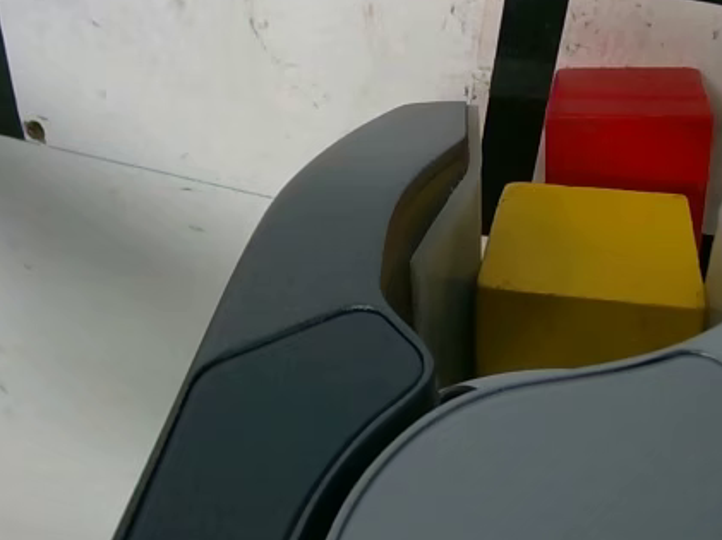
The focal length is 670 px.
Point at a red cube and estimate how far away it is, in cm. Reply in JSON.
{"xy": [630, 141], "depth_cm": 16.1}
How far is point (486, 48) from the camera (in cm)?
20.1
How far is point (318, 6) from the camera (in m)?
0.204
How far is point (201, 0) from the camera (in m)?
0.211
